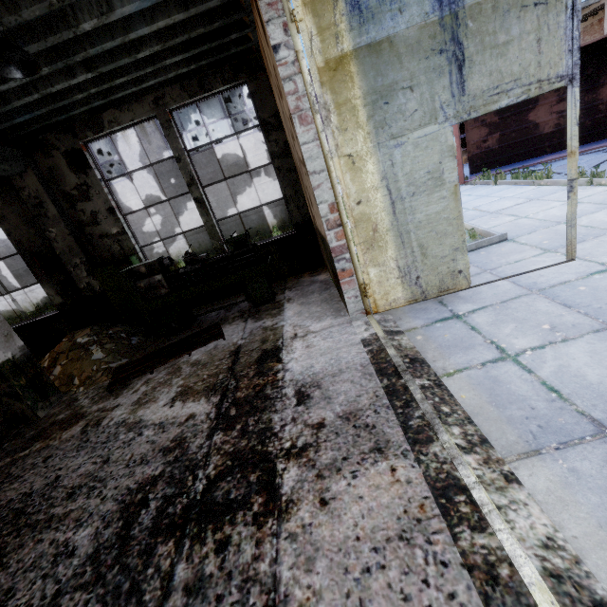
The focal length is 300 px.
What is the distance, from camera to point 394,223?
392 centimetres

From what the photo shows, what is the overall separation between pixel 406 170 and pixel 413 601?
3852mm

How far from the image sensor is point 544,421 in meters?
2.31

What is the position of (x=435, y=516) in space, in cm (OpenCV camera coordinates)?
(82, 132, 188)

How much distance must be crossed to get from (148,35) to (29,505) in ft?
20.3

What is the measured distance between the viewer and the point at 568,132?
3463mm

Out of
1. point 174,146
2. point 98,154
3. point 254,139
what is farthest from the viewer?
point 98,154

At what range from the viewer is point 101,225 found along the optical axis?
22.7 ft

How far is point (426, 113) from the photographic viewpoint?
344 centimetres

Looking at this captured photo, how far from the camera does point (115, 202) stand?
6871 millimetres

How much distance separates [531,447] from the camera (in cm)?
217

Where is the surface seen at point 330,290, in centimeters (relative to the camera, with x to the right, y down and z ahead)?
(53, -25, 590)

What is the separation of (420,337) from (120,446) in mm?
3797

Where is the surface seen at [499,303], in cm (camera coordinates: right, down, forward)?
(251, 1, 389)

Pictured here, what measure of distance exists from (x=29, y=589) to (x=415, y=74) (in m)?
5.77

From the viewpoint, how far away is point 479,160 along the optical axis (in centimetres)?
1252

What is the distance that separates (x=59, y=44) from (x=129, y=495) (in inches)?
221

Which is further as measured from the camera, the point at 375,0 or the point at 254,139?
the point at 254,139

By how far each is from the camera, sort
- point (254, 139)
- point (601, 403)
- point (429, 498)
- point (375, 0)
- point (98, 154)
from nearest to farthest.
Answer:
point (429, 498) < point (601, 403) < point (375, 0) < point (254, 139) < point (98, 154)

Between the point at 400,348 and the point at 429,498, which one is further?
the point at 400,348

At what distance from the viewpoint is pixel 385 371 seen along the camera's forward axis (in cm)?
325

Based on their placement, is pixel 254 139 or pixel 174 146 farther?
pixel 254 139

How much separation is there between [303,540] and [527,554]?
1263 millimetres
